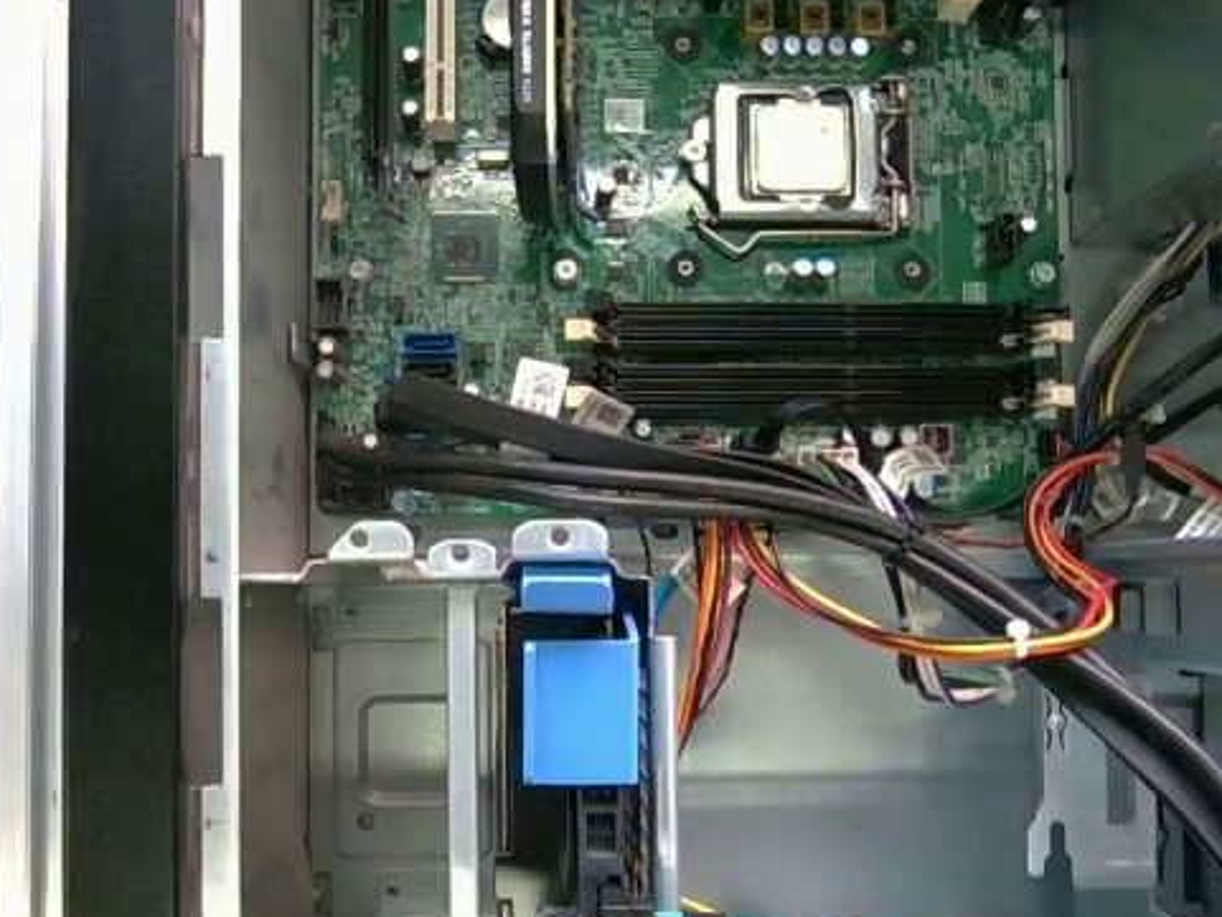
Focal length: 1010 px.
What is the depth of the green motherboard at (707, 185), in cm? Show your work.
True size ~ 24.3 cm
Edges: (318, 185), (1055, 185)
Size in the image = 1055 - 318 = 737 px
Distance from the camera = focal length * true size / size in the image = 1010 * 24.3 / 737 = 33.3 cm
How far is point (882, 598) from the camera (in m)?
0.343
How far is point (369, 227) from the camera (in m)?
0.324
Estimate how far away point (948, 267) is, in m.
0.329
